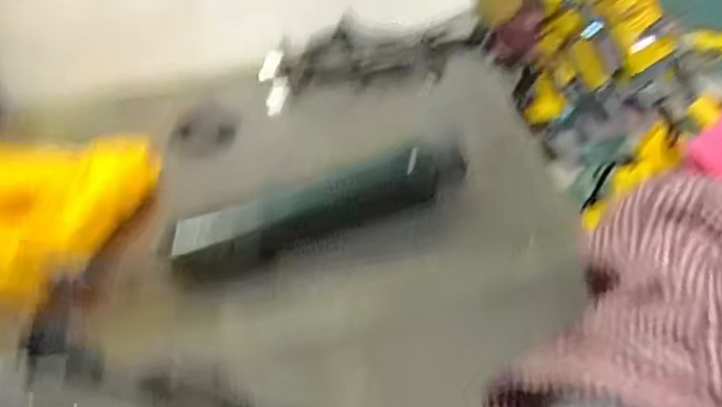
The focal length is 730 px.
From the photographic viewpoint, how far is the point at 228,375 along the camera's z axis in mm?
407

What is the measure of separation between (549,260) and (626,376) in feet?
0.643

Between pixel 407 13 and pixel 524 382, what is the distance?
727 mm

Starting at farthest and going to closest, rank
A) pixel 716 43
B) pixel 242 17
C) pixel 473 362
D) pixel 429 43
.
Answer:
pixel 716 43, pixel 242 17, pixel 429 43, pixel 473 362

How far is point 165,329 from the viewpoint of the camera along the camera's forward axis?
43.8 cm

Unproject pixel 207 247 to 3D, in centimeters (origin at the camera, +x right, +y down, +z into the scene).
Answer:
(-9.9, 2.9, 47.4)

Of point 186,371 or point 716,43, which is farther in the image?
point 716,43

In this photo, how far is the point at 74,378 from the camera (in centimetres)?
41.4

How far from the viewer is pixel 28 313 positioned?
0.440m

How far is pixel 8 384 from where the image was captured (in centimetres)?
41.6

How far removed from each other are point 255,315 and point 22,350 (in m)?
0.136

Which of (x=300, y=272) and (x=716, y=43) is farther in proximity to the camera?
(x=716, y=43)

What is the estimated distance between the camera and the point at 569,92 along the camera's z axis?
185.4cm

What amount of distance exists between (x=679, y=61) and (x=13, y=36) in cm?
185.5

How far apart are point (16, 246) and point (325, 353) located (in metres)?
0.232

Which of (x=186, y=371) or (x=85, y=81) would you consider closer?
(x=186, y=371)

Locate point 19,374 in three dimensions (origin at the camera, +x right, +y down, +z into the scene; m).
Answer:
(-0.196, 0.098, 0.419)

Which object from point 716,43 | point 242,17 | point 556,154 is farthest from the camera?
point 716,43

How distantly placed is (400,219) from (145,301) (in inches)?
7.03

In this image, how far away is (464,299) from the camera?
442 mm

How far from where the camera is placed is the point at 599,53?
1.888 meters

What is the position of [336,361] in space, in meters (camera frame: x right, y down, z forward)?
(-0.014, 0.090, 0.415)

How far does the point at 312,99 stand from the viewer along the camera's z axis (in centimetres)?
65.3
